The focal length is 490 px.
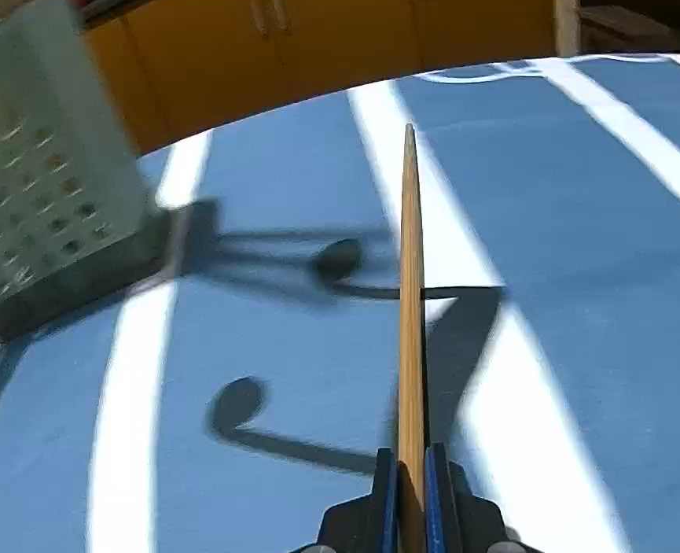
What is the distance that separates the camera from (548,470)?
0.367ft

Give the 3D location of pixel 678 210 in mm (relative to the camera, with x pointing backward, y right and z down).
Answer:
(-171, 143, -33)

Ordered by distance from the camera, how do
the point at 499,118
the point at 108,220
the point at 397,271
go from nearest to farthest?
the point at 397,271 < the point at 108,220 < the point at 499,118

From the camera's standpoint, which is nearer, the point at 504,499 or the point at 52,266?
the point at 504,499

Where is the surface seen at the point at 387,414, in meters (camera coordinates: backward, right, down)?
(-0.138, 0.014, 0.041)

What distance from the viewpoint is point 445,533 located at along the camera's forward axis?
7.2cm

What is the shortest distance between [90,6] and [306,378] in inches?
53.73

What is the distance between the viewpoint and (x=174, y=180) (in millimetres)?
292

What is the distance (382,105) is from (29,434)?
0.874 feet

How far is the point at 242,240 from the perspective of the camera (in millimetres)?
223

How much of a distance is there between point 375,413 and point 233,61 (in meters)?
1.299

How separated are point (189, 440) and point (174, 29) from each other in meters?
1.290

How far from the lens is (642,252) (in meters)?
0.159

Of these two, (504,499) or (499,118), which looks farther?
(499,118)

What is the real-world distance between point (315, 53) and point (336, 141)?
111.2 cm

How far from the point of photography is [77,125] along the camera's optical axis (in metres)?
0.173

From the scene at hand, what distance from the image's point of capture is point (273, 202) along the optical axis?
24.0cm

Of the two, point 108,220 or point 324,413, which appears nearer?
point 324,413

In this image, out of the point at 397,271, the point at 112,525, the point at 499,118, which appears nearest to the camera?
the point at 112,525

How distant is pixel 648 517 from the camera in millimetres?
93

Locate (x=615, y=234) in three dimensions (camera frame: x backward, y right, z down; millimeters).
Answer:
(-169, 107, -20)

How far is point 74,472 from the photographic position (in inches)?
5.99

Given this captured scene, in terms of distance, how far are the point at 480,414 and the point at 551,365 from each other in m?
0.028
